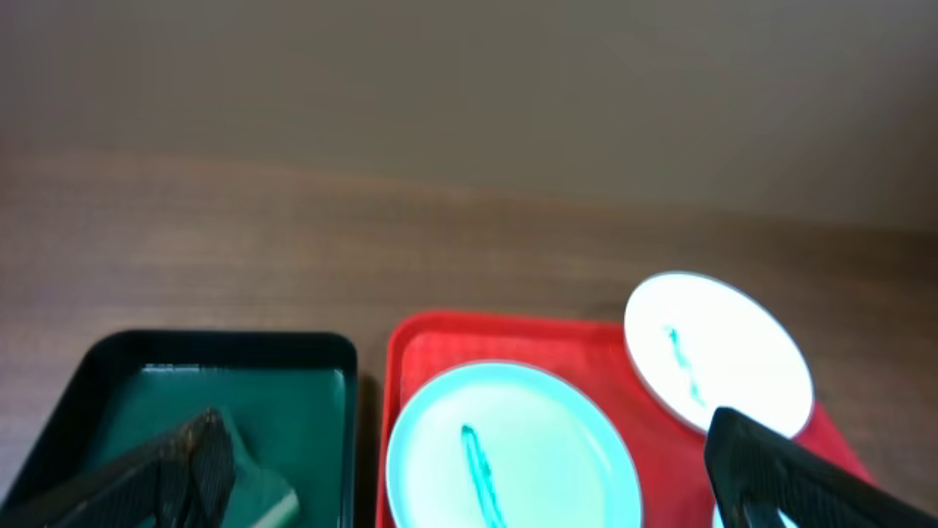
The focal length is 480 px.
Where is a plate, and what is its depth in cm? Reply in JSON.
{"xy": [509, 456], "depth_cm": 36.6}
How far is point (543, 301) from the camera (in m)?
0.509
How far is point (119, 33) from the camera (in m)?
0.483
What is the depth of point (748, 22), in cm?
54.9
